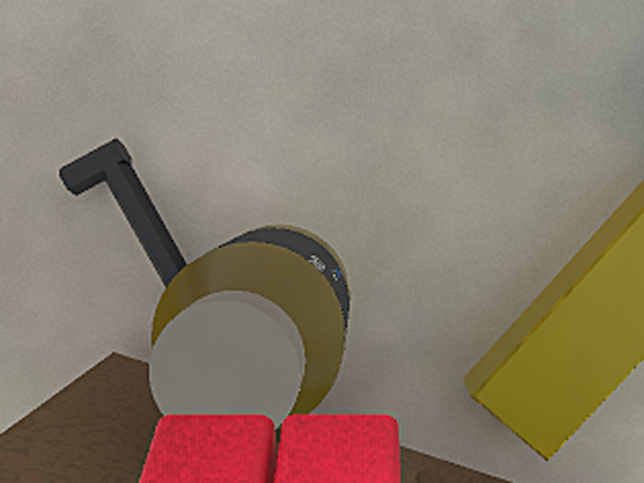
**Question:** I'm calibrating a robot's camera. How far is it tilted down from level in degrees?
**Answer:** 84°

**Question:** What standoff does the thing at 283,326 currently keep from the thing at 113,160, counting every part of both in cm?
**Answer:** 0.5 cm

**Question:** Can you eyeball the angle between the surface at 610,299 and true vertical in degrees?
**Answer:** 90°

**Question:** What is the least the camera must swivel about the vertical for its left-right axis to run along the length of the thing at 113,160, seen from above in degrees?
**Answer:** 62°

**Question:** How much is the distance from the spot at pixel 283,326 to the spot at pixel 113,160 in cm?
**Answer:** 11.3 cm

